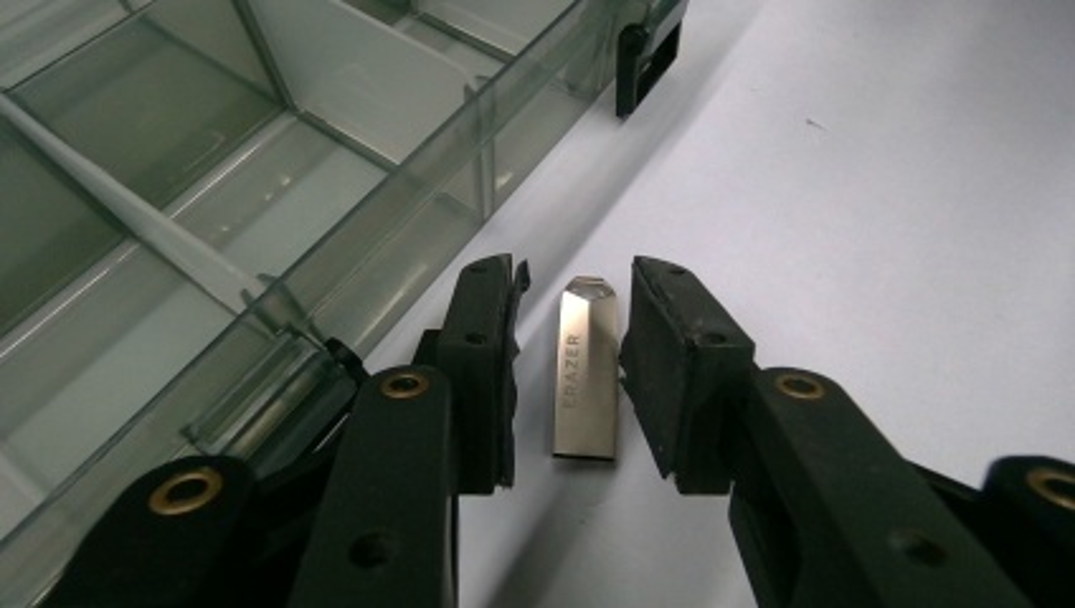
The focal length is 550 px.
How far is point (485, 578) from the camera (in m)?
0.096
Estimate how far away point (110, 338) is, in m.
0.114
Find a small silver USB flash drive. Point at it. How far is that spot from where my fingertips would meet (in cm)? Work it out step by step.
Where the fingertips would meet: at (586, 314), depth: about 11.2 cm
Small silver USB flash drive: at (584, 373), depth: about 10.9 cm
Ahead = object depth - fingertip depth = 10.9 - 11.2 = -0.3 cm
Right of the fingertips: about -0.1 cm
Down from the fingertips: about 1.2 cm
Straight-line distance = sqrt(ahead^2 + right^2 + down^2) = sqrt((-0.3)^2 + (-0.1)^2 + 1.2^2) = 1.2 cm
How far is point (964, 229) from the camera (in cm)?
13.4
